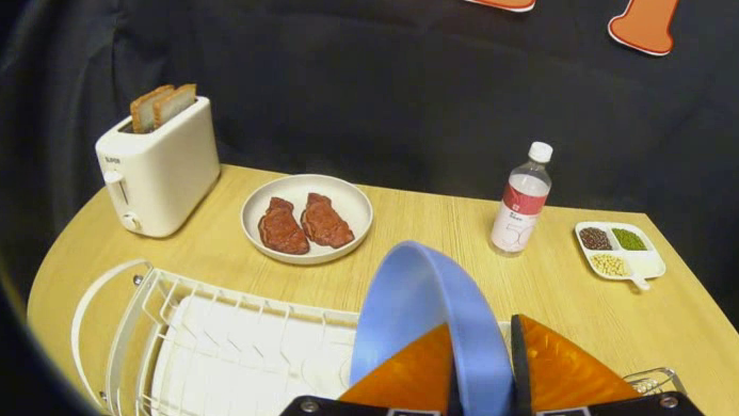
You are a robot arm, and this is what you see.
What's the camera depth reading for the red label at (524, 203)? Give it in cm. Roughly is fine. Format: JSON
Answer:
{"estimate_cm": 43}
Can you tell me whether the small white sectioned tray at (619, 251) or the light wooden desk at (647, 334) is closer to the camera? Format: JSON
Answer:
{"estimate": "light wooden desk"}
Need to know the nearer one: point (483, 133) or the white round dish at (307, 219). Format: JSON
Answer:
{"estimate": "white round dish at (307, 219)"}
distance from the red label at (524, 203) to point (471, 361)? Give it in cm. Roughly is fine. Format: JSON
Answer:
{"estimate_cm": 37}
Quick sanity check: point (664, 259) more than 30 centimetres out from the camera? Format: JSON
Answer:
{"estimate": true}
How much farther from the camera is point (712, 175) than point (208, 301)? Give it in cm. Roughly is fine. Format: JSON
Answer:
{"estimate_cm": 12}
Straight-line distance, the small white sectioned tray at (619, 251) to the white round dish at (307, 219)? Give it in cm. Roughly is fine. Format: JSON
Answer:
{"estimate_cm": 50}
